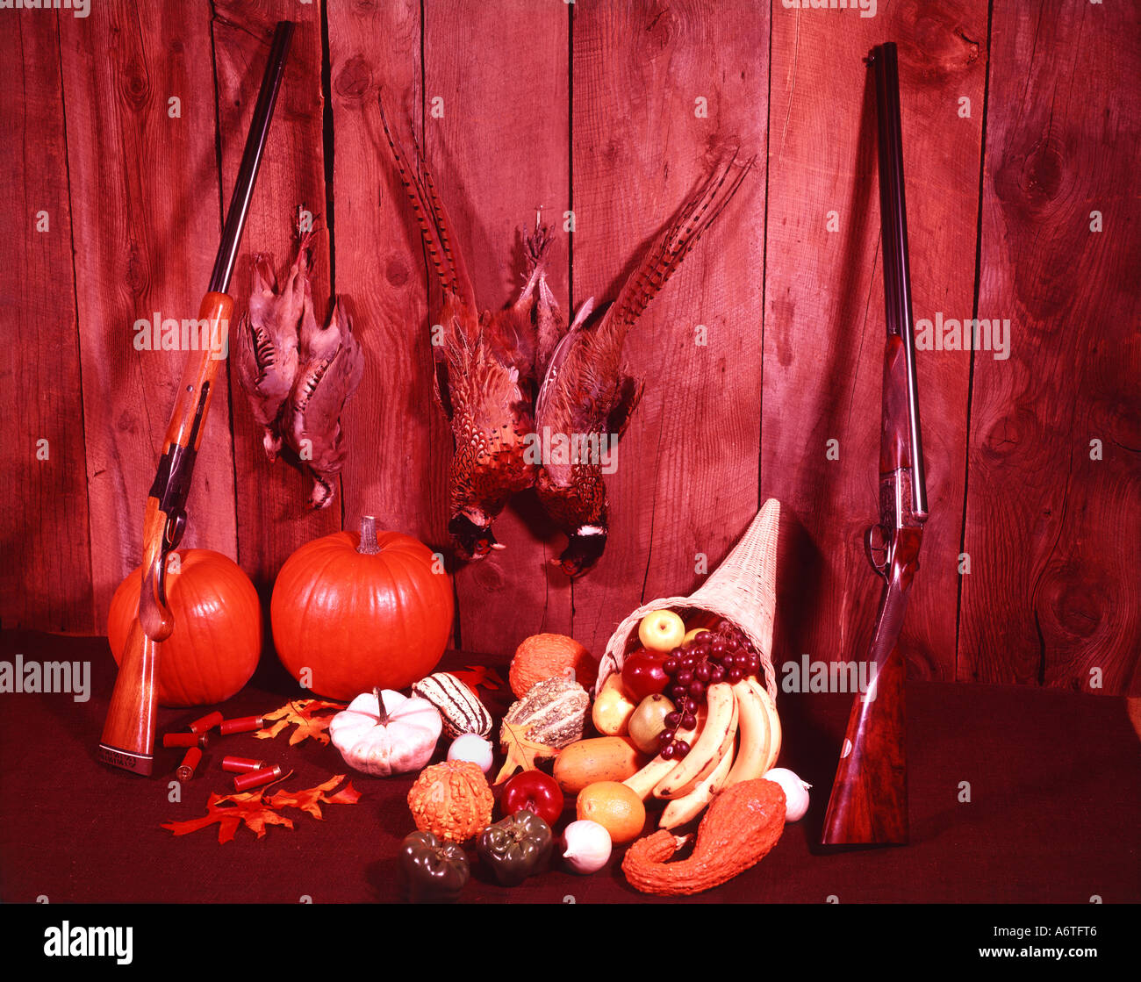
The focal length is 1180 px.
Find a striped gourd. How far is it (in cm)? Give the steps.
Position in the image: (551, 712)
Edges: (503, 721), (589, 705)
Size in pixels = √((589 - 503)² + (721 - 705)²) = 87 px
Actual size ≈ 12.1 cm
Distance = focal length × actual size / size in pixels = 1180 × 12.1 / 87 = 164.1 cm
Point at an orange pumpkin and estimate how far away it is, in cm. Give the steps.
Position in the image: (361, 612)
Edges: (274, 639), (449, 584)
Size in pixels = √((449 - 274)² + (639 - 584)²) = 183 px
Actual size ≈ 27.8 cm
Distance = focal length × actual size / size in pixels = 1180 × 27.8 / 183 = 179.3 cm
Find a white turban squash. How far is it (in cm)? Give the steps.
Position in the image: (386, 733)
Edges: (329, 735), (441, 727)
Size in pixels = √((441 - 329)² + (735 - 727)²) = 112 px
Actual size ≈ 15.6 cm
Distance = focal length × actual size / size in pixels = 1180 × 15.6 / 112 = 164.4 cm
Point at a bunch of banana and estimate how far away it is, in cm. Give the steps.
Position in the image: (715, 752)
Edges: (658, 822), (771, 698)
Size in pixels = √((771 - 658)² + (822 - 698)²) = 168 px
Actual size ≈ 21.6 cm
Distance = focal length × actual size / size in pixels = 1180 × 21.6 / 168 = 151.7 cm
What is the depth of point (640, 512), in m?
1.893
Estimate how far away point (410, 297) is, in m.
1.887
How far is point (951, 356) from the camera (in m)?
1.794
